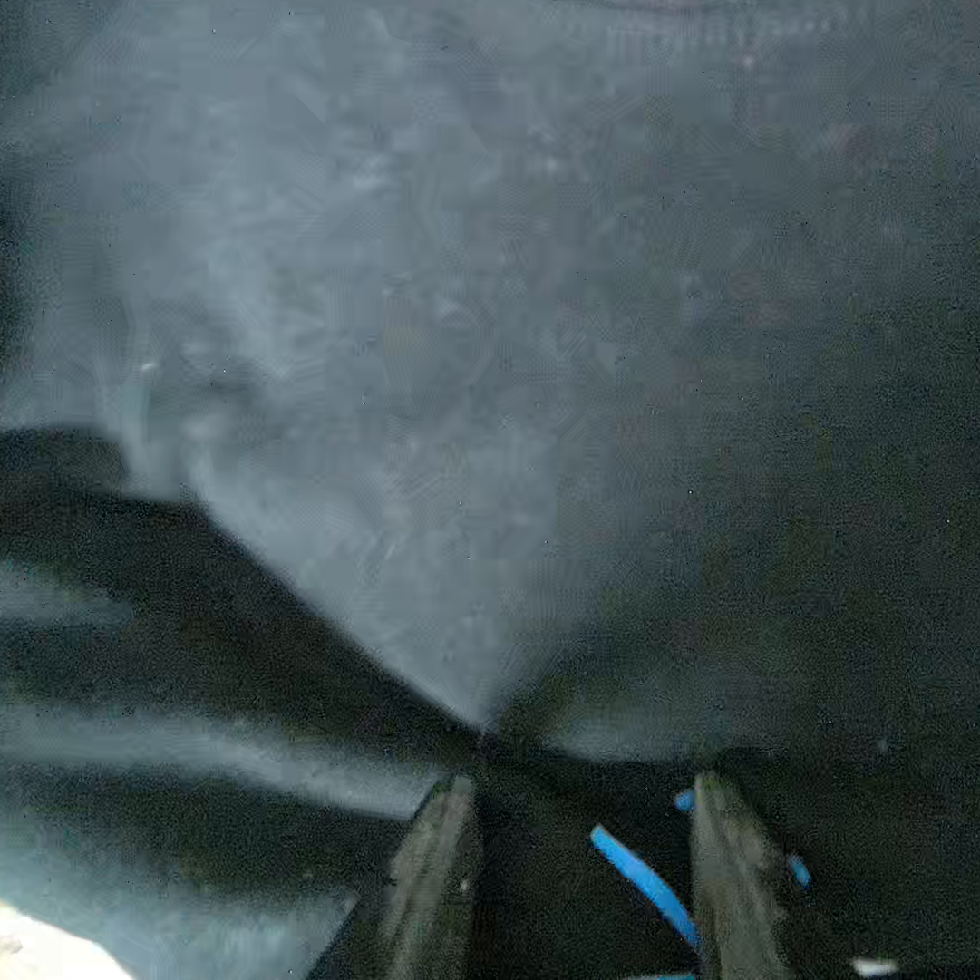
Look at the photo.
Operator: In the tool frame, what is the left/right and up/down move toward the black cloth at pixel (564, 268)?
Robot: 0.3 cm left, then 6.7 cm up.
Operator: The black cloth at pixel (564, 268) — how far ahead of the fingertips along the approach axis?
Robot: 4.2 cm.
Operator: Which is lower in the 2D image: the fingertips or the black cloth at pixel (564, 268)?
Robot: The fingertips.
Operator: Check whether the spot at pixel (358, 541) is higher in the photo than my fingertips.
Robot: Yes.
